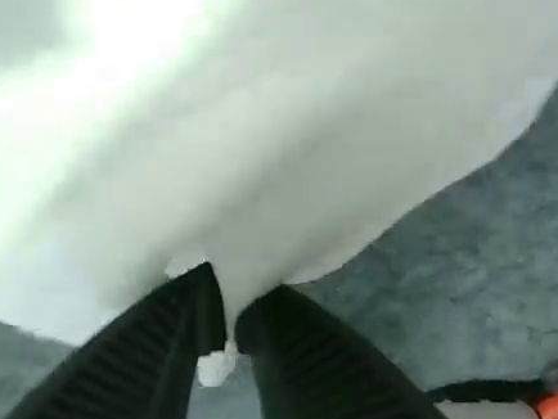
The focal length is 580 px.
farther object (pixel (310, 347) | pixel (408, 285)) ... pixel (408, 285)
depth order pixel (475, 359) vs pixel (286, 248) - farther ... pixel (475, 359)
closer: pixel (489, 8) or pixel (532, 118) ... pixel (489, 8)
distance camera to pixel (507, 201) ... 5.9 inches
